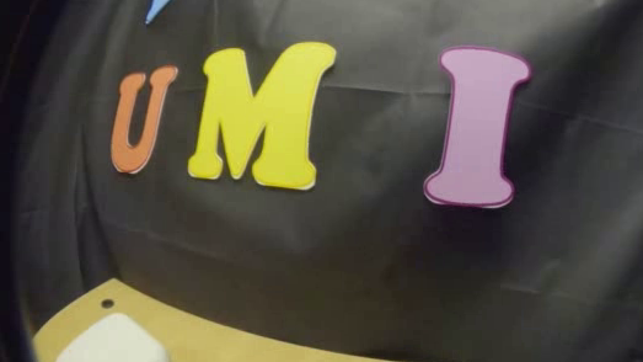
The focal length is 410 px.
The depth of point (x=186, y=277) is 827 millimetres.
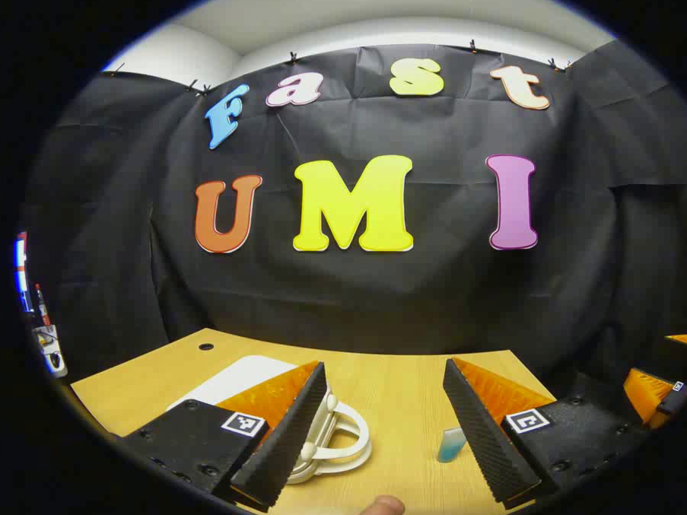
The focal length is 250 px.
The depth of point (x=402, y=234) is 557 millimetres.
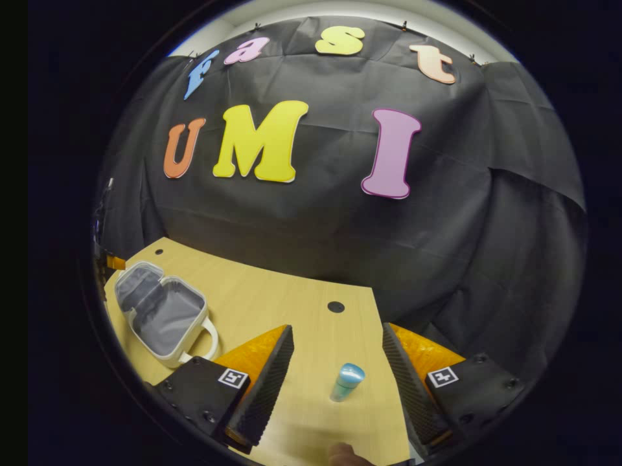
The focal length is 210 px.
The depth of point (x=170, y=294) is 477 millimetres.
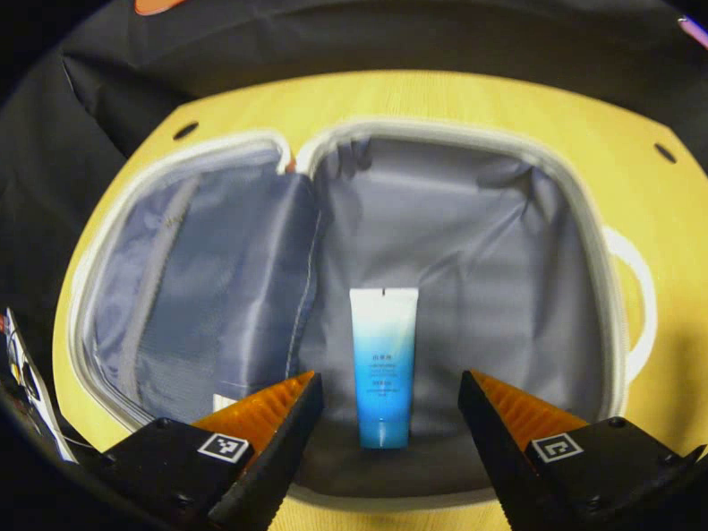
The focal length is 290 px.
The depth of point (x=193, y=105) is 458 millimetres.
